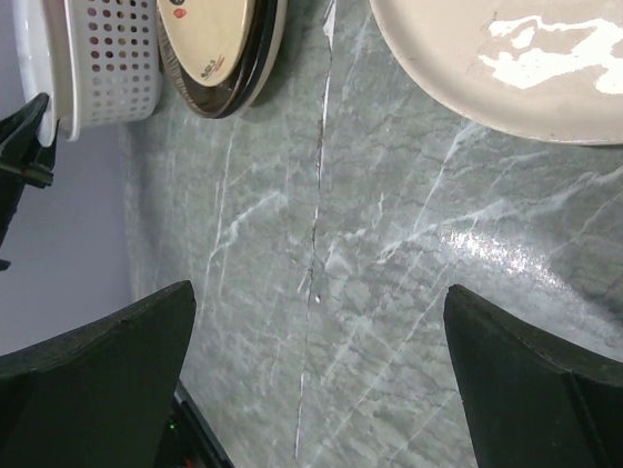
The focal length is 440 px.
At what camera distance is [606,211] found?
0.136 m

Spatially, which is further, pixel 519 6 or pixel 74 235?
pixel 74 235

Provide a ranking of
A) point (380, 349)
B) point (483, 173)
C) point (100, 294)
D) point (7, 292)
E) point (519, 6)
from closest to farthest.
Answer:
point (519, 6) < point (483, 173) < point (380, 349) < point (7, 292) < point (100, 294)

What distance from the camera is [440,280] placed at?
197mm

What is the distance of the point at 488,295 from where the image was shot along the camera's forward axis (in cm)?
17.7

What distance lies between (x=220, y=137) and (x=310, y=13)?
149mm

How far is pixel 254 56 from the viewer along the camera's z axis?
251mm

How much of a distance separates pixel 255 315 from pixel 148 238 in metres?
0.306

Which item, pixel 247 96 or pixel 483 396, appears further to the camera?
pixel 247 96

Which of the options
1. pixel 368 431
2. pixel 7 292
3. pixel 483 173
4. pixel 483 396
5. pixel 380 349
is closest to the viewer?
pixel 483 396

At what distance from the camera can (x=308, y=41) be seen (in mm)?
253

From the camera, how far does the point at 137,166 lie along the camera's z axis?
0.599 m

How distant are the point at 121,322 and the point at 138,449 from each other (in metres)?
0.033

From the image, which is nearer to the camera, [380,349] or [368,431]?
[380,349]

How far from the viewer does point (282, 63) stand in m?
0.278

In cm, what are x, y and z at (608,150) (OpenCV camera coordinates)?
(9.4, -2.7, 13.4)

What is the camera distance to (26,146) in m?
0.481

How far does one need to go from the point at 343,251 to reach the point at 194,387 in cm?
36.5

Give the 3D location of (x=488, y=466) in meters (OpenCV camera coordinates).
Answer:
(0.043, 0.056, 0.102)

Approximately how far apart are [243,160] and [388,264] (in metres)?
0.164

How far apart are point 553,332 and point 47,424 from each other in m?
0.157

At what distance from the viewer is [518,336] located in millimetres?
92

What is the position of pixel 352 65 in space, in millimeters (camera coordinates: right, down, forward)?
(21, -87, 225)
